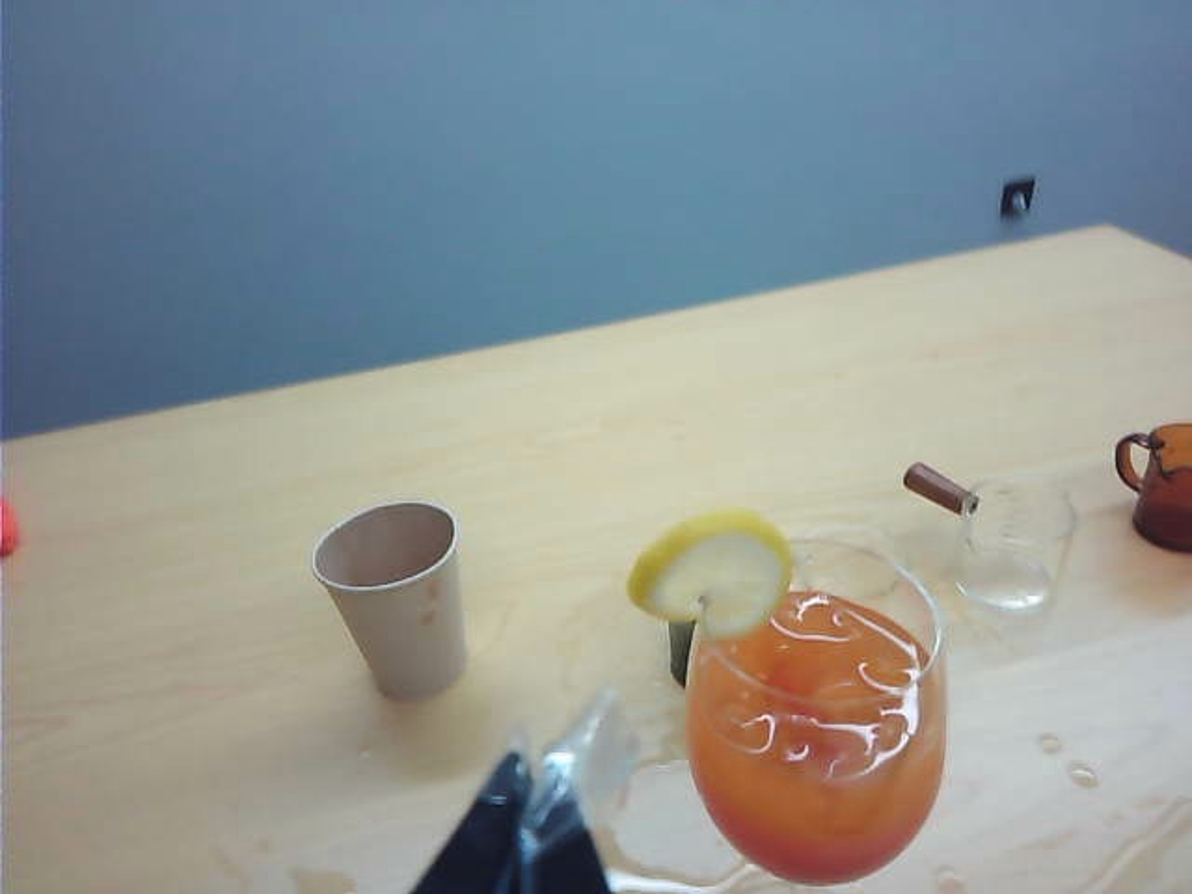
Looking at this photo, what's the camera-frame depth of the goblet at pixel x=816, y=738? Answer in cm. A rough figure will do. 23 centimetres
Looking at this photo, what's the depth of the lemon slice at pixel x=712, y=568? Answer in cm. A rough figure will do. 25 centimetres
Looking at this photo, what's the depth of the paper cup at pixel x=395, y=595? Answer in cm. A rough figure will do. 43 centimetres
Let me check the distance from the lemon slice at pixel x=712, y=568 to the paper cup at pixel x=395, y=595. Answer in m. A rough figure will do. 0.23 metres
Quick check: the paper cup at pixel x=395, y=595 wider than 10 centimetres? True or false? false
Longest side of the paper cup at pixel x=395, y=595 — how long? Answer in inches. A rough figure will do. 4 inches
